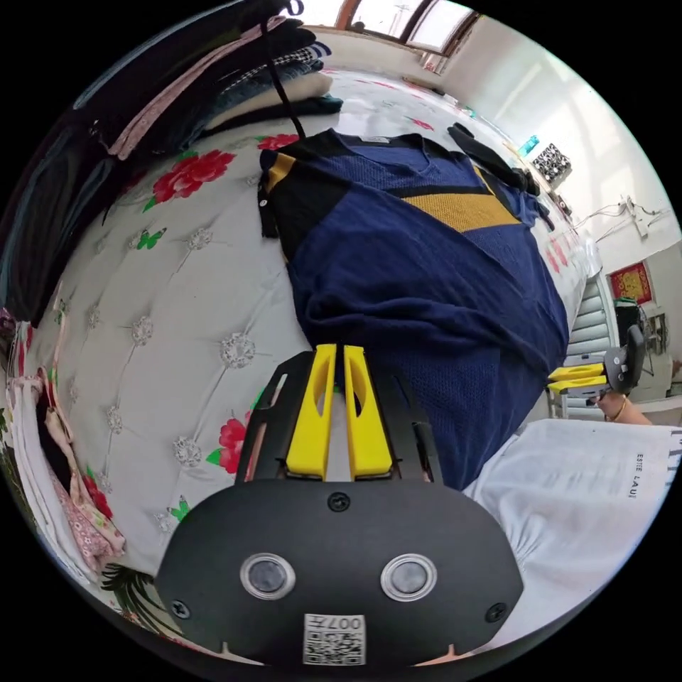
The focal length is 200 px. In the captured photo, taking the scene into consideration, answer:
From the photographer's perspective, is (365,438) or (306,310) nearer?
(365,438)

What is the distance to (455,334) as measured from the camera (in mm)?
253

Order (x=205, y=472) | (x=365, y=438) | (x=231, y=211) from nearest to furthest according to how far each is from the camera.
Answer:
(x=365, y=438) → (x=205, y=472) → (x=231, y=211)

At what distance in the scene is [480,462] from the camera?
0.821ft

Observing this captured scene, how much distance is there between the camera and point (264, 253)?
9.37 inches

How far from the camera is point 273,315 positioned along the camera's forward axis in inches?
9.03

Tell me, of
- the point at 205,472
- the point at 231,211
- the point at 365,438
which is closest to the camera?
the point at 365,438

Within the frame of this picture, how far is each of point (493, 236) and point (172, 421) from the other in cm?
66.0

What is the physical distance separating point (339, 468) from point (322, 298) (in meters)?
0.196

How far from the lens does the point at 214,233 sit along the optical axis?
230 mm

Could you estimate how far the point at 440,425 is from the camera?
0.773 feet

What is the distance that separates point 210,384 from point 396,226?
335 millimetres

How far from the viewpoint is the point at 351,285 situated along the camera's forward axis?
0.230m

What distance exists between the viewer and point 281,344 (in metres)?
0.227

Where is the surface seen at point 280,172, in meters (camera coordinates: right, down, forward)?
(-0.100, -0.279, 0.237)

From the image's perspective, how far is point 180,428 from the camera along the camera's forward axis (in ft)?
0.613

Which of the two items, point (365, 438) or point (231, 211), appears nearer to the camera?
point (365, 438)

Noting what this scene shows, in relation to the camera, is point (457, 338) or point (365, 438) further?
point (457, 338)

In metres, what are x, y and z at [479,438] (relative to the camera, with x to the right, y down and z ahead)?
(0.207, 0.139, 0.245)

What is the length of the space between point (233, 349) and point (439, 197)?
462 mm

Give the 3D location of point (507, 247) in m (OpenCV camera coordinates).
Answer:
(0.380, -0.232, 0.335)

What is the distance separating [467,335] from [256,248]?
1.051ft

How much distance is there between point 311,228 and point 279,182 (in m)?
0.112
